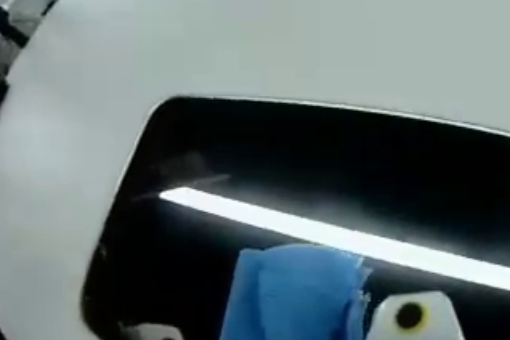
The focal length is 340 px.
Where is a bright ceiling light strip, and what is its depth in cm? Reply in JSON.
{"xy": [390, 250], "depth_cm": 13.3}
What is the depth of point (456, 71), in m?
0.15
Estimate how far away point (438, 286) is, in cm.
12.1
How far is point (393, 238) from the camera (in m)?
0.13
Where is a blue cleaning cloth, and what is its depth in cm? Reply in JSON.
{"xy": [299, 302], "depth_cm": 10.6}
